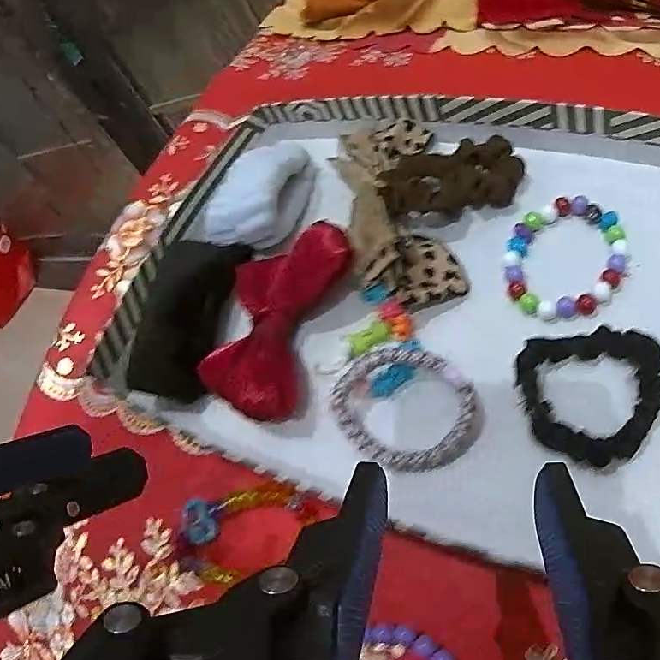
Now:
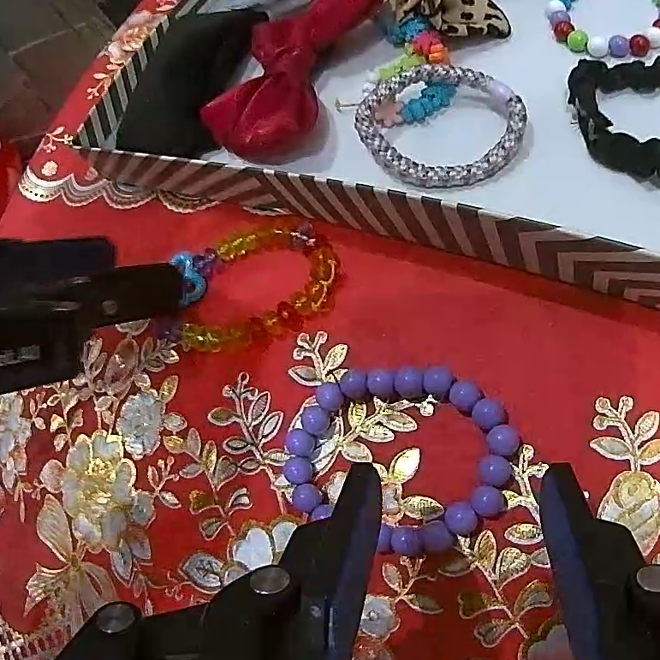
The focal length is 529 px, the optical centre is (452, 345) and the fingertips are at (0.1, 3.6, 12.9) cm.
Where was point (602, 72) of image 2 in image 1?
[548, 346]
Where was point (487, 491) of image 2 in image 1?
out of view
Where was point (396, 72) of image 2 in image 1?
[365, 344]
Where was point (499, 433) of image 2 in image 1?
out of view
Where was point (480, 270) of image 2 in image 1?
[437, 547]
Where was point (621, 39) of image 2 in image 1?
[568, 301]
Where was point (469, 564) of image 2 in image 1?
out of view
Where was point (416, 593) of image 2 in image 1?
out of view
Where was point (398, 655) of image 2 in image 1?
out of view
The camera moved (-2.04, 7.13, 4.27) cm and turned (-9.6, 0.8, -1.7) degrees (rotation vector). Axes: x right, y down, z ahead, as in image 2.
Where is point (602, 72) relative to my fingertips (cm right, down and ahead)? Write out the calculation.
In image 1: (548, 346)
Lens distortion: too large to triangulate
Depth by eye: about 18.0 cm
Right of the camera: about 5.8 cm
Down from the camera: about -10.6 cm
From the fingertips = (right, down, depth) - fingertips = (5.8, -10.6, 18.0) - (0.1, 3.6, 12.9) = (5.7, -14.2, 5.1) cm
Would closing now pinch that exact spot? no
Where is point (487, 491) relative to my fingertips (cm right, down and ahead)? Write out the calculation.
In image 1: out of view, so can't triangulate
Depth by eye: about 14.5 cm
Right of the camera = (x - centre x) * depth / focal length = (487 - 452) * 14.5 / 529 = 1.0 cm
Down from the camera = (y - centre y) * depth / focal length = (491 - 345) * 14.5 / 529 = 4.0 cm
From the fingertips = (right, down, depth) - fingertips = (1.0, 4.0, 14.5) - (0.1, 3.6, 12.9) = (0.9, 0.4, 1.6) cm
Would closing now pinch that exact spot? maybe
